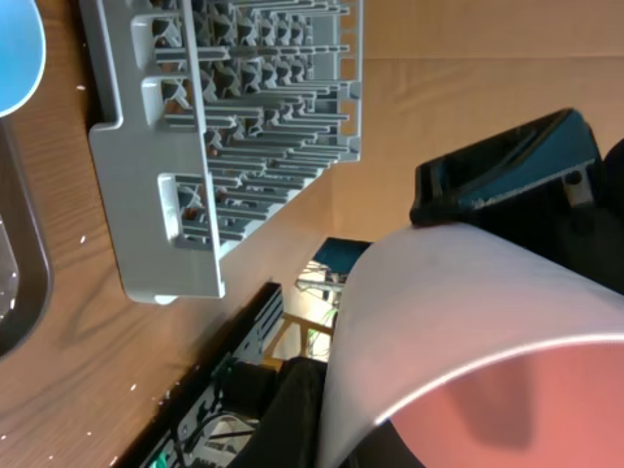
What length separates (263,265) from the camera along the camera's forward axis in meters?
0.671

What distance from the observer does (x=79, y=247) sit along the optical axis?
0.337m

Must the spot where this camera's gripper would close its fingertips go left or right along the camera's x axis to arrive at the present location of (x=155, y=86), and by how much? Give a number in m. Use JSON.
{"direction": "left", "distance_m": 0.114}

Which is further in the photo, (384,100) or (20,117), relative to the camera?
(384,100)

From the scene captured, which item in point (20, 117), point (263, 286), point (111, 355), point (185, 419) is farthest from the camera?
point (263, 286)

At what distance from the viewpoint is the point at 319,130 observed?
24.14 inches

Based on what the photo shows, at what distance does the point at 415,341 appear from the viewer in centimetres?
7.2

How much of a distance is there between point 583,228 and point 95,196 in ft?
1.108

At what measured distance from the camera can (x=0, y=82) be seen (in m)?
0.190

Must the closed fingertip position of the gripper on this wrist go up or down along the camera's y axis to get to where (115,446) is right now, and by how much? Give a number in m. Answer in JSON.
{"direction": "down", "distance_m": 0.167}

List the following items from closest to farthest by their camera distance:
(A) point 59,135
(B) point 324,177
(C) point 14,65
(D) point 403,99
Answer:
(C) point 14,65 → (A) point 59,135 → (D) point 403,99 → (B) point 324,177

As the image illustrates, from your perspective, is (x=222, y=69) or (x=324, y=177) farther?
(x=324, y=177)

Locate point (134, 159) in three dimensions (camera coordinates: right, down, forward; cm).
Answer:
(-13.7, -5.8, 32.7)

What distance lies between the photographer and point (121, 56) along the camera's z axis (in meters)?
0.297

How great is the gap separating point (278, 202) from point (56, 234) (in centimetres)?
26.0

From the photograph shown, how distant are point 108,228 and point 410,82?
2.189 feet

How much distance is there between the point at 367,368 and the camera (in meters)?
0.073

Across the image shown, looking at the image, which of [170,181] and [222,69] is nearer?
[170,181]

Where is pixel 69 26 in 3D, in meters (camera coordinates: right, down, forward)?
(-0.175, -0.150, 0.306)

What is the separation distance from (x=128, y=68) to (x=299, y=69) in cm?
40.6

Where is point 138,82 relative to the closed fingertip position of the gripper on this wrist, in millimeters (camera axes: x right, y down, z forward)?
(-124, -142, 206)

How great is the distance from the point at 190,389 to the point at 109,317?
16.3cm

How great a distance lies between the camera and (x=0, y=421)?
29.0 cm

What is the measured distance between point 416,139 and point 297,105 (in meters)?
0.337

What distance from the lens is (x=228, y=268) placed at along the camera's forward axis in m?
0.567

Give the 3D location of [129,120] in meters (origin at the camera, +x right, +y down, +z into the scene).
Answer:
(-0.136, -0.085, 0.315)

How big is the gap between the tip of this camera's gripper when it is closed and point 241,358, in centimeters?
50.7
